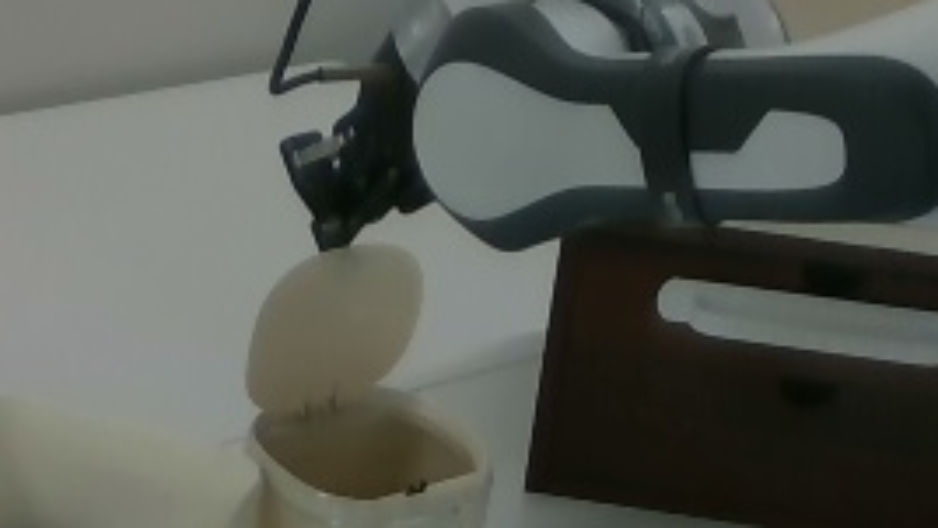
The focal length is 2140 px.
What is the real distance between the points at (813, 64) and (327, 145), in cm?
37.5
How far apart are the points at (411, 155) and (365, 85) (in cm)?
4.2
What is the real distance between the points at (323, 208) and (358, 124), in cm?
6.7
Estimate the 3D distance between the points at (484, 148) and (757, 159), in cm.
12.6
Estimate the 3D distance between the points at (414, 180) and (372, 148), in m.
0.044
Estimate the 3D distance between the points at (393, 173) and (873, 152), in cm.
39.1
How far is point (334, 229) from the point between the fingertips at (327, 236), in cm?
2.1
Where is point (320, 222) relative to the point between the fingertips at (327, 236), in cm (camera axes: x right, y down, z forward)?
-0.3, -0.4, -2.2
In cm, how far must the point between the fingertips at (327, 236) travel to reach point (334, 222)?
3.1
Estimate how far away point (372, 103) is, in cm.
106.5
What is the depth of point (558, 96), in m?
0.843
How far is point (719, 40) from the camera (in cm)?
90.4
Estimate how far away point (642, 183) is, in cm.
83.1
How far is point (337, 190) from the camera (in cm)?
114.5
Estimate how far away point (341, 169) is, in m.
1.145
